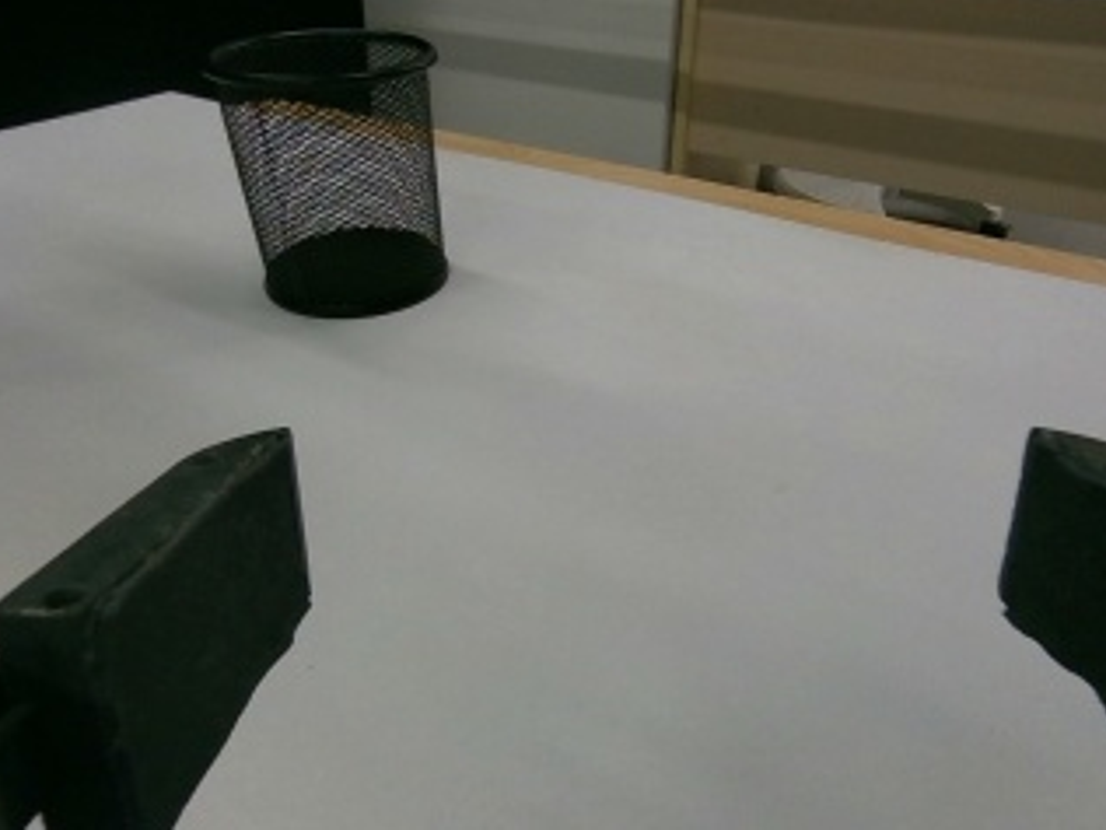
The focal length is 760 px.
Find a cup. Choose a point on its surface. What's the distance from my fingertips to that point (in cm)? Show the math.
Where the fingertips would meet: pixel (643, 453), depth ≈ 11.2 cm
Cup: pixel (334, 169), depth ≈ 29.0 cm
Forward = object depth - fingertip depth = 29.0 - 11.2 = 17.8 cm
Right of the fingertips ≈ -10.4 cm
Down from the fingertips ≈ -9.8 cm
Total distance = sqrt(forward^2 + right^2 + down^2) = sqrt(17.8^2 + (-10.4)^2 + (-9.8)^2) = 22.8 cm
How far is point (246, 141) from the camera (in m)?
0.285
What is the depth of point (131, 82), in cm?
110.3
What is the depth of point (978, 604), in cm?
20.2
